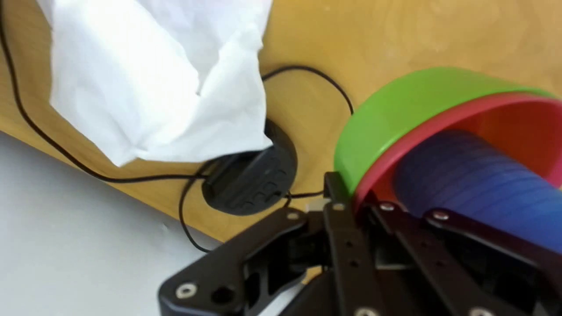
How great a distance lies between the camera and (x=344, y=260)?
89 millimetres

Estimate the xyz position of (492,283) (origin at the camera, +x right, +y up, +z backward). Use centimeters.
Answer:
(6.7, -4.0, -10.3)

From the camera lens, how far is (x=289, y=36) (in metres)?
0.270

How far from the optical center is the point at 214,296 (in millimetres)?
85

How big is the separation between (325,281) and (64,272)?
308 millimetres

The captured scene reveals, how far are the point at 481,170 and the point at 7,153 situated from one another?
378mm

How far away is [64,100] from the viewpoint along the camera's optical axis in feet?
0.777

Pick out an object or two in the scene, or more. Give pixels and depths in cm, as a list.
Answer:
- blue cup (474, 180): 14.0 cm
- green bowl (395, 114): 13.5 cm

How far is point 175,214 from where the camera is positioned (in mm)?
367

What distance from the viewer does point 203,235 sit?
0.398 meters

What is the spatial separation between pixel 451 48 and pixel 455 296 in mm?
285

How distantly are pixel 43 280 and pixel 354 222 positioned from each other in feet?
0.988

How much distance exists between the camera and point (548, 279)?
9.0 centimetres

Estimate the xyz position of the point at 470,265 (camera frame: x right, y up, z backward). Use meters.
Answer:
(0.063, -0.036, -0.109)

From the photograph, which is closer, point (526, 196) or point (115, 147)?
point (526, 196)

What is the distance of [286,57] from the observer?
0.919 ft

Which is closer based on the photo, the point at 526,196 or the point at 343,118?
the point at 526,196

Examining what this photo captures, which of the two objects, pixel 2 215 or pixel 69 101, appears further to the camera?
pixel 2 215
